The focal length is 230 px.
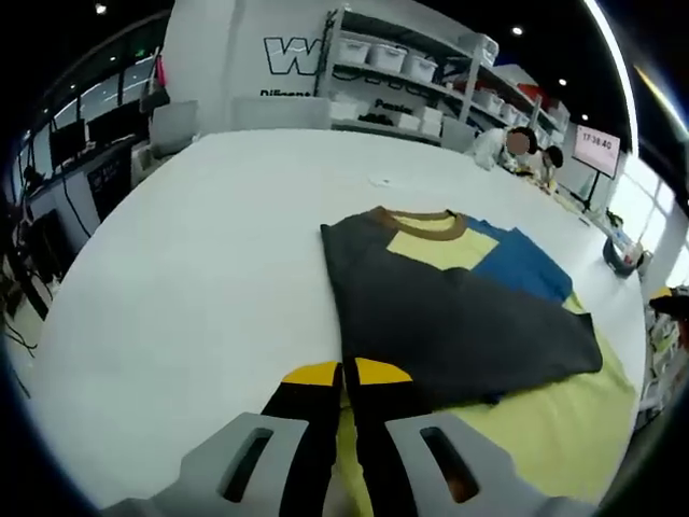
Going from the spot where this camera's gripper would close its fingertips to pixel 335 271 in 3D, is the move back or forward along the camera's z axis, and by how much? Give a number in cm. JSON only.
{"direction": "forward", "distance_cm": 6.4}

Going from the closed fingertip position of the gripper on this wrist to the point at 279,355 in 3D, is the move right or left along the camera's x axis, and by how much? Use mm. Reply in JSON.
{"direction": "left", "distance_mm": 41}

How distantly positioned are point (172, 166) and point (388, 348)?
564 mm

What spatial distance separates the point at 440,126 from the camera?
1.968 meters

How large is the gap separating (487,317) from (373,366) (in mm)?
122

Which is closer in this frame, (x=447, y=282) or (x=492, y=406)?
(x=492, y=406)

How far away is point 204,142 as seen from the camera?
561 millimetres

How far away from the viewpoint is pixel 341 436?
93mm

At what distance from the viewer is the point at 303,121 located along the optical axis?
2.736 ft

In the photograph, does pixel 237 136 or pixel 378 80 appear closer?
pixel 237 136

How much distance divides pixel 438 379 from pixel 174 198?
0.384m

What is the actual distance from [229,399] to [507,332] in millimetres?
207

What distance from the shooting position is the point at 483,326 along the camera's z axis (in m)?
0.152

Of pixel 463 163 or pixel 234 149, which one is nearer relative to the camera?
pixel 234 149

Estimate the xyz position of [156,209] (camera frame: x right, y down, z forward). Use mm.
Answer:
(-276, -70, 234)

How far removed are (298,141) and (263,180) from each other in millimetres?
328

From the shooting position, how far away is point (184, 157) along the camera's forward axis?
16.74 inches

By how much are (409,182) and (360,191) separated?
0.129 meters

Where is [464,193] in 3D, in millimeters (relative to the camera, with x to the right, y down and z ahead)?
(246, -140, 433)

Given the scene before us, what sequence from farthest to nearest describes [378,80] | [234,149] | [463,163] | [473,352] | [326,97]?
1. [378,80]
2. [326,97]
3. [463,163]
4. [234,149]
5. [473,352]

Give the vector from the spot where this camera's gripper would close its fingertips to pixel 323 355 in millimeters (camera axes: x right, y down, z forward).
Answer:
(-14, 10, 9)

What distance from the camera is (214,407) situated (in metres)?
0.092

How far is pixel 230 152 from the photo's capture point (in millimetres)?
455

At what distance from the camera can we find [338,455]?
8.5 cm

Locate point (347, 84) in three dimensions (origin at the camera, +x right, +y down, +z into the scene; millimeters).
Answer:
(-28, -1885, 1956)

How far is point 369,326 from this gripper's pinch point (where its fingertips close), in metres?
0.028

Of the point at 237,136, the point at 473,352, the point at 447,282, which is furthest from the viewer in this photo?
the point at 237,136
